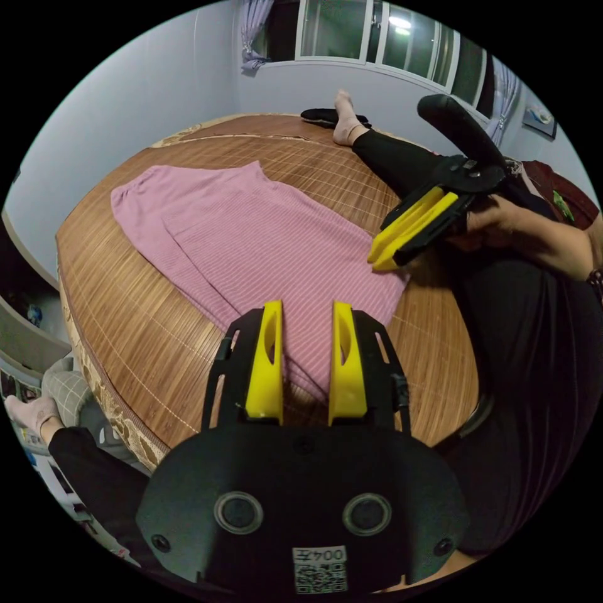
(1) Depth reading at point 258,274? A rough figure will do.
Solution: 202 mm
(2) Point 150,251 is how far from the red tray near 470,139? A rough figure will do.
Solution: Not visible
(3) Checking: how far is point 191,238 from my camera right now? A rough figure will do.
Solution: 213 mm
